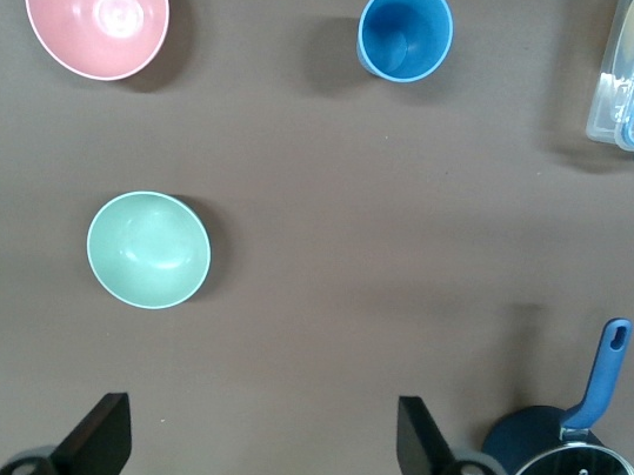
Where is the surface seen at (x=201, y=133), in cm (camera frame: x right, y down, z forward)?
(-13.3, -12.0, 51.8)

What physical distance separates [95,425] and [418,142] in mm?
480

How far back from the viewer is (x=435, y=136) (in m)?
0.537

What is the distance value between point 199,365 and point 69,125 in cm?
33.5

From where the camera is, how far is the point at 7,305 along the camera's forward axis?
554mm

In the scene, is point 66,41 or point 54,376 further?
point 54,376

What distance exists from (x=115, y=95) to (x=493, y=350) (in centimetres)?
57.0

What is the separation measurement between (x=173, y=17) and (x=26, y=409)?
541 millimetres

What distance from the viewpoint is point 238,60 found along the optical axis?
0.500 m

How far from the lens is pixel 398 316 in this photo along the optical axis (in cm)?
59.4

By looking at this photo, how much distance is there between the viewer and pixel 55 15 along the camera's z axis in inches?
17.47

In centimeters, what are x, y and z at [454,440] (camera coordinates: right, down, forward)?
(19.6, 29.0, 65.2)

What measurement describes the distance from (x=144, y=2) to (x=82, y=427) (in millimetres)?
468

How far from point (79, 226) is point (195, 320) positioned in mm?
183

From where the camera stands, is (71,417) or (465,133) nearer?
(465,133)

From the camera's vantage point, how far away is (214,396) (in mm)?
608

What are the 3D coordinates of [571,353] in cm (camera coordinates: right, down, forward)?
(34.4, 15.7, 62.7)

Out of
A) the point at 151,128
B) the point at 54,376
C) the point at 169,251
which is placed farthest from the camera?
the point at 54,376

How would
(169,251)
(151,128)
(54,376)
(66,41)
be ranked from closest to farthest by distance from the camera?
(66,41)
(151,128)
(169,251)
(54,376)

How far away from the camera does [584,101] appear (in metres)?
0.539

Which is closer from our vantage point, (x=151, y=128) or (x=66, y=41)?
(x=66, y=41)

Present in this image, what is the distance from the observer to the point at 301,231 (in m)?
0.556

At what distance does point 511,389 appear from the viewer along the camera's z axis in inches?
25.04
